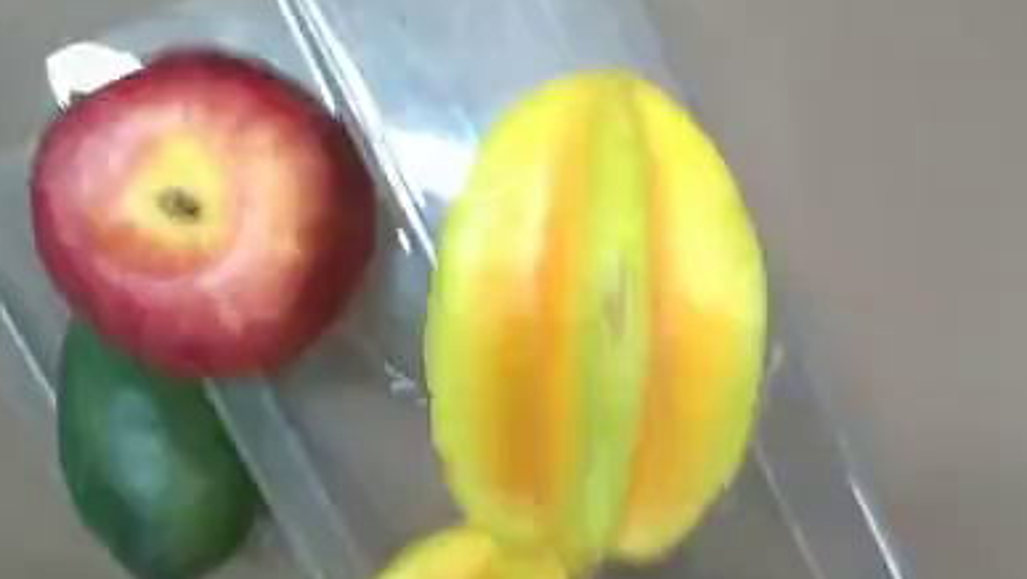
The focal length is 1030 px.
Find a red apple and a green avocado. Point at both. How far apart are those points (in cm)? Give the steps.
Red apple: pixel (200, 211), depth ≈ 23.4 cm
Green avocado: pixel (152, 452), depth ≈ 31.2 cm
Difference across the image ≈ 7.9 cm
Depth difference = 31.2 - 23.4 = 7.8 cm
Straight-line distance = √(difference across the image² + depth difference²) = √(7.9² + 7.8²) = 11.1 cm
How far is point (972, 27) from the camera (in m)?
0.41
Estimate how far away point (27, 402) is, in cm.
38.6
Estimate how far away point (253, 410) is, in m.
0.39
